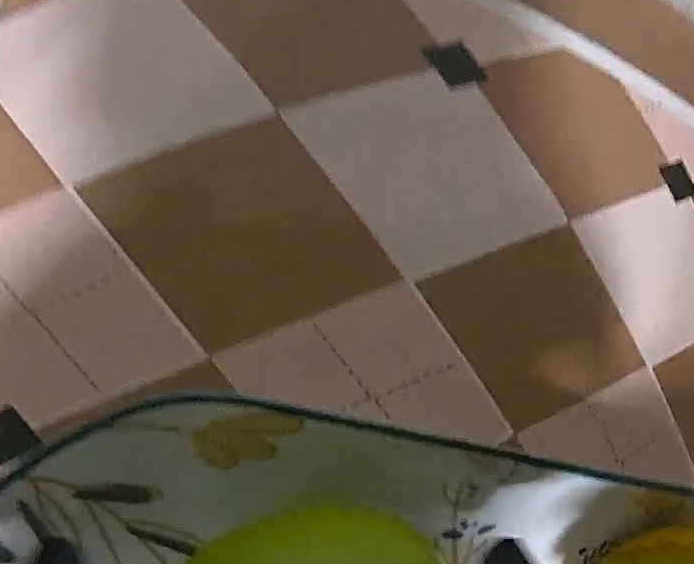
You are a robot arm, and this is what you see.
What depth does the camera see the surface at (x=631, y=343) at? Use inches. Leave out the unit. 6.6
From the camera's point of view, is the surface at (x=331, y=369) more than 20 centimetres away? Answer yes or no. No.
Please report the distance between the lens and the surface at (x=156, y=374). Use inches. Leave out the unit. 5.2
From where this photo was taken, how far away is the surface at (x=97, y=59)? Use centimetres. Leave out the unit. 13.1
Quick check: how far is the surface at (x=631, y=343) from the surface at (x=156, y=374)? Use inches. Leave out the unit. 5.2
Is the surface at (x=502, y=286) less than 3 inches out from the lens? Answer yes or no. No.
